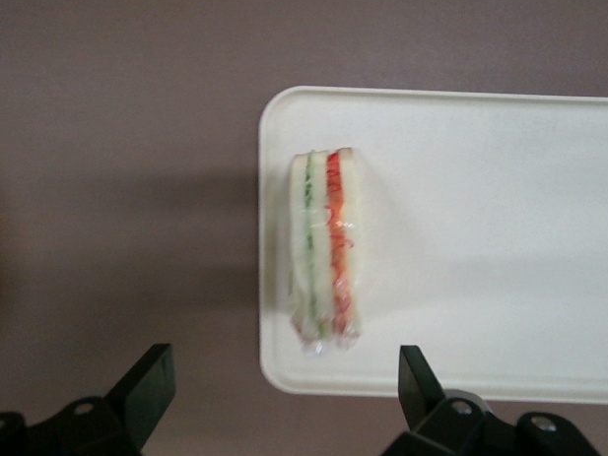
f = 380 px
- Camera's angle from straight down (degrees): 14
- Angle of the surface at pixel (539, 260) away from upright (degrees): 90
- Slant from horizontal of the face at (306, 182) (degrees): 48
